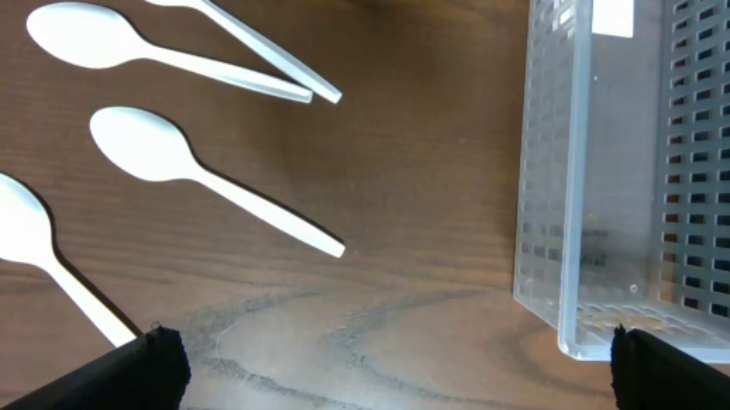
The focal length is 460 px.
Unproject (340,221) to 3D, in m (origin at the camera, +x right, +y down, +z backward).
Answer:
(-0.015, 0.010, -0.292)

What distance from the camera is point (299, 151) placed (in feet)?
0.95

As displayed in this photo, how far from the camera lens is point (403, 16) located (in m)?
0.30

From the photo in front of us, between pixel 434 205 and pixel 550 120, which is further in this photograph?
pixel 434 205

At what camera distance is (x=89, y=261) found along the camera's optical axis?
0.28m

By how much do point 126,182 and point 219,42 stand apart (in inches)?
3.97

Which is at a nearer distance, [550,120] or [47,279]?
[550,120]

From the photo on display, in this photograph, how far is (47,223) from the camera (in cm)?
27.5

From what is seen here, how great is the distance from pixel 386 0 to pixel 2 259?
0.28 meters

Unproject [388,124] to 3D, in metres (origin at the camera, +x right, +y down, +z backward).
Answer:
(0.015, -0.052, -0.295)

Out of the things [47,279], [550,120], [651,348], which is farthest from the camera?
[47,279]

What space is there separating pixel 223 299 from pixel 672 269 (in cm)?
29.4

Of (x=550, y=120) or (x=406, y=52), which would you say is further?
(x=406, y=52)

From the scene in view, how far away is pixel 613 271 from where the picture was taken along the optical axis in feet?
1.02

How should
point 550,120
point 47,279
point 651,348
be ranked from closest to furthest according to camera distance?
1. point 651,348
2. point 550,120
3. point 47,279

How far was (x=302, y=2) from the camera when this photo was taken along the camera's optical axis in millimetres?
289

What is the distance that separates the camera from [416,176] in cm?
29.7

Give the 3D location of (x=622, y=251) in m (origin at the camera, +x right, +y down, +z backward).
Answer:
(0.181, 0.033, -0.310)

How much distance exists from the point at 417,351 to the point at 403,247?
0.223ft

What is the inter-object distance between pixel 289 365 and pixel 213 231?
9.5 cm

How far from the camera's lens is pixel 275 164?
0.29 metres

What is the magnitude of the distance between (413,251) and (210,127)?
5.82 inches

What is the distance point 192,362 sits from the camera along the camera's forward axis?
28.3cm
